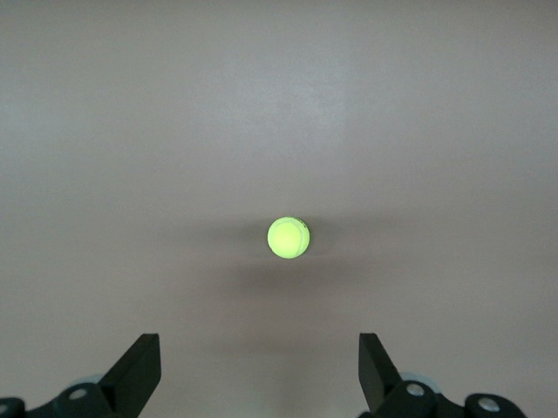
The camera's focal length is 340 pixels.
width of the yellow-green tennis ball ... 6.1 centimetres
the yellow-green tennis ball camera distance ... 48.6 centimetres
